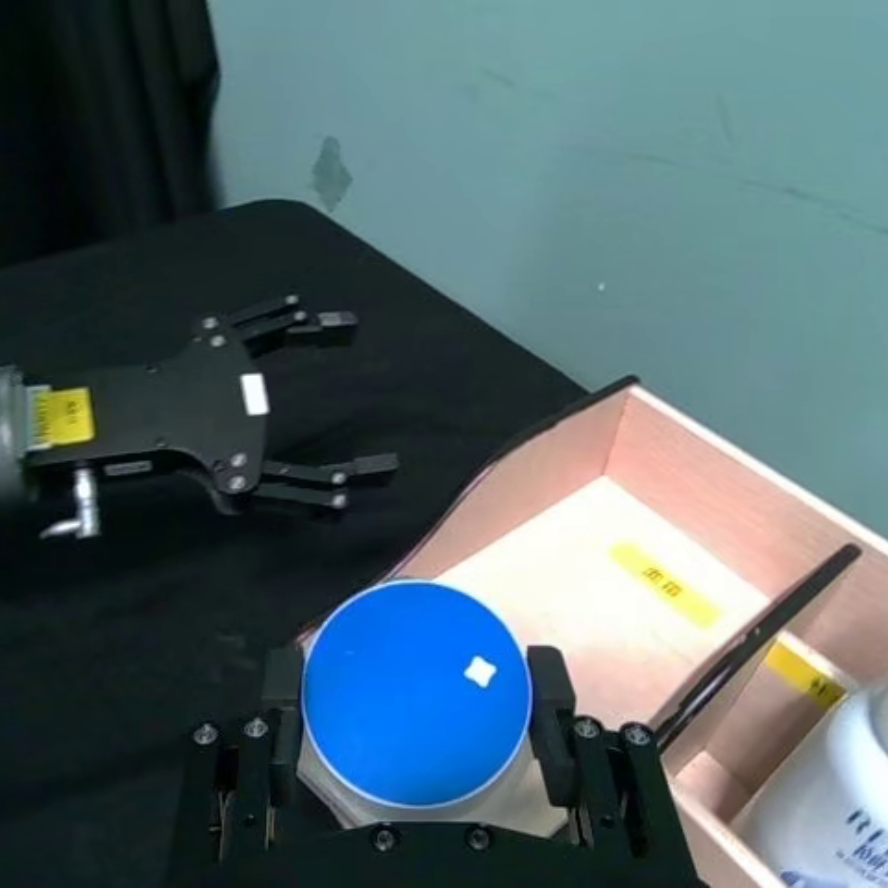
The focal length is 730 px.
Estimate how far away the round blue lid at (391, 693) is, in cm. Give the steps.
Physical size ≈ 4.6 cm
Edges: (302, 693), (530, 693)
Size in the image = 530 − 302 = 228 px
Depth = focal length × physical size / size in the image = 730 × 4.6 / 228 = 14.7 cm
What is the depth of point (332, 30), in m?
0.63
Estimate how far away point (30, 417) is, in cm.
28.7
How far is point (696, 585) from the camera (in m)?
0.31
